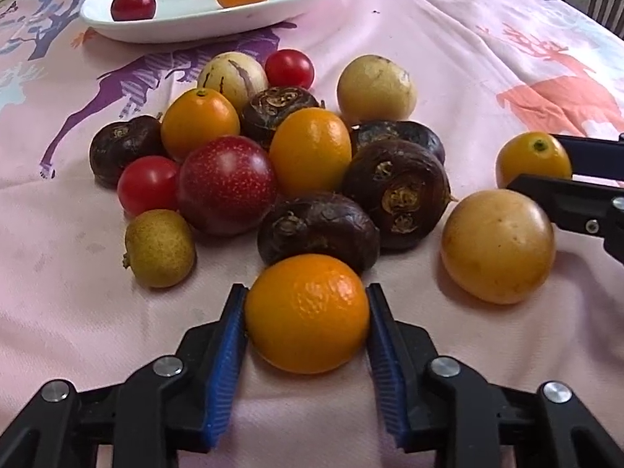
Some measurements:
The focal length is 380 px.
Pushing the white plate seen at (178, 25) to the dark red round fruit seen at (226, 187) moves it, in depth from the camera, closer
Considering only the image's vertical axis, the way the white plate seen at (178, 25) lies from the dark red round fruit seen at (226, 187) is up.
